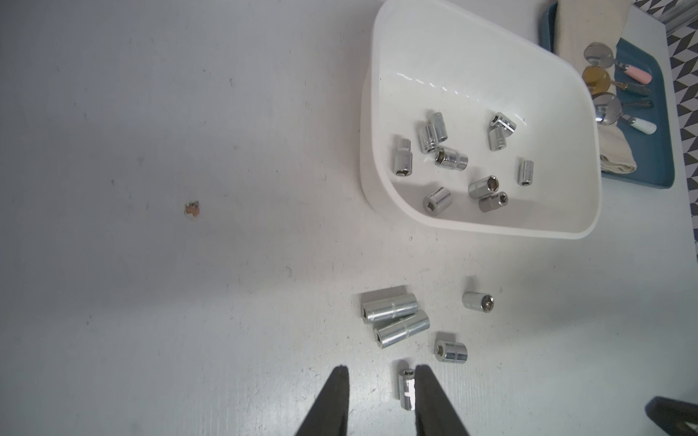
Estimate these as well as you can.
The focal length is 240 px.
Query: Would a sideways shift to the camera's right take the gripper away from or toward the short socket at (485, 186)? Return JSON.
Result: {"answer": "toward"}
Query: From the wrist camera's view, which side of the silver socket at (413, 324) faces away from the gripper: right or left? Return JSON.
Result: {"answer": "right"}
